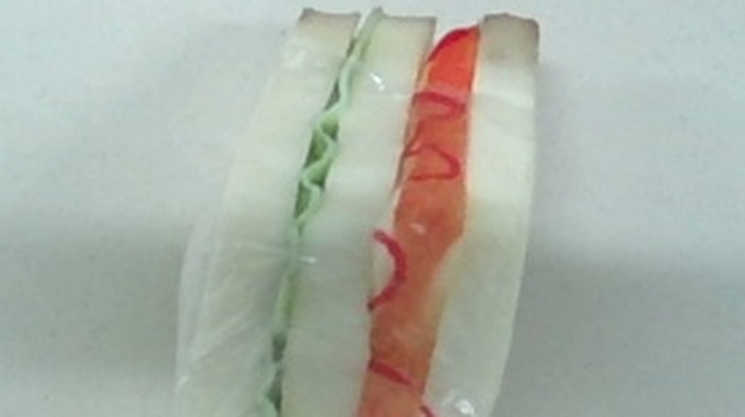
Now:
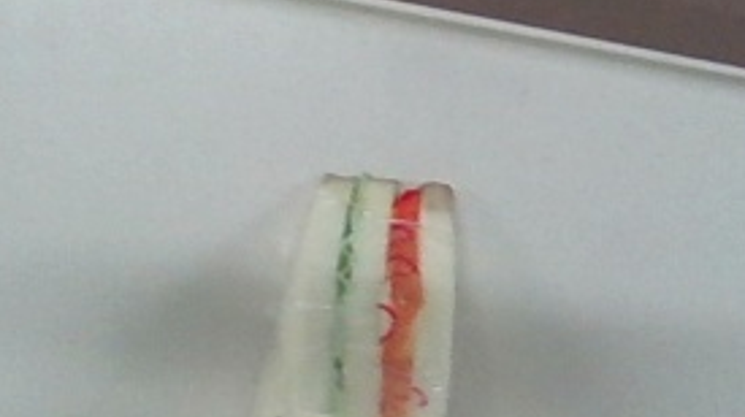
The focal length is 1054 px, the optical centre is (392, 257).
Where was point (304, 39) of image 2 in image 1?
out of view
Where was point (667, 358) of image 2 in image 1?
[743, 390]
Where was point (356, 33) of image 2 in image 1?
out of view
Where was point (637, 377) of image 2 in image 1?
out of view
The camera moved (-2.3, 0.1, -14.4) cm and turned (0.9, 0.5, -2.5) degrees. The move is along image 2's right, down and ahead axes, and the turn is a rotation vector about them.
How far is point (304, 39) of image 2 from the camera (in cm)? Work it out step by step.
Same point in image 1: out of view, so can't triangulate
Depth by eye: about 35.6 cm
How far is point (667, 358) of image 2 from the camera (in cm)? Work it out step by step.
Same point in image 1: (743, 390)
Lens distortion: small
Without the rotation = (743, 390) rotated by (-0.9, -0.5, 2.5) degrees = (727, 421)
Shift in y = 421 - 358 = 63 px
Pixels from centre = 421 - 257 = 164 px
Depth = (focal length * move down - pixels from centre * move ahead) / shift = (1054 * 0.1 - 164 * (-14.4)) / 63 = (105.4 - (-2361.6)) / 63 = 2467 / 63 = 39.2 cm
